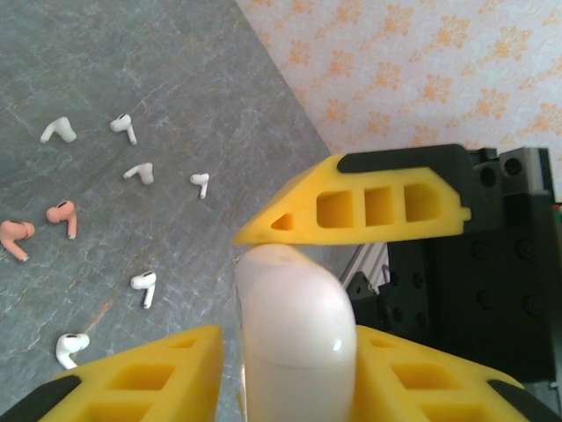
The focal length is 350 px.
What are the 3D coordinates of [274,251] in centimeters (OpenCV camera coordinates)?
(-0.2, 1.0, 8.8)

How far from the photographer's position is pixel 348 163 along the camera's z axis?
0.099 metres

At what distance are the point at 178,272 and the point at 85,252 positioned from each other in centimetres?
9.2

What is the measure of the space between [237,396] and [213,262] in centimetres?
14.1

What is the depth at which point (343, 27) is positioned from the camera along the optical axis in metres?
0.662

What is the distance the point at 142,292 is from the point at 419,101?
0.588 m

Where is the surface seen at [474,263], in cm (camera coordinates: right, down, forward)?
(6.6, 1.8, 11.7)

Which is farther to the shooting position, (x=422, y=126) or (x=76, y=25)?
(x=422, y=126)

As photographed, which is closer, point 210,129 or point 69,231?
point 69,231

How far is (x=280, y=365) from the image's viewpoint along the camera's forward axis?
0.060m

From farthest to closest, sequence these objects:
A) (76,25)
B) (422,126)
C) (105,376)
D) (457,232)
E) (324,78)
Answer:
(324,78) → (422,126) → (76,25) → (457,232) → (105,376)

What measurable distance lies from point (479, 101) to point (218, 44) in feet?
1.531

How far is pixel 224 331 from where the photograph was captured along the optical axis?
0.372m

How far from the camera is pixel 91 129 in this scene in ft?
1.148

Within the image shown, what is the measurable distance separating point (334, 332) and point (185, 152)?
1.313 ft

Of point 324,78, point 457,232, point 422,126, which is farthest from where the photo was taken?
point 324,78

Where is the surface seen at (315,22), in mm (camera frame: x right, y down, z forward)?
(68, -371, 680)

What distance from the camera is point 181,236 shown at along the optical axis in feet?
1.246

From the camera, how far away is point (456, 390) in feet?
0.194

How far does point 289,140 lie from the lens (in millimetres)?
622

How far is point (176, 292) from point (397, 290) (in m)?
0.255

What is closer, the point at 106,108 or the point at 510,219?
the point at 510,219

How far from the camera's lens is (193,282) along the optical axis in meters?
0.369
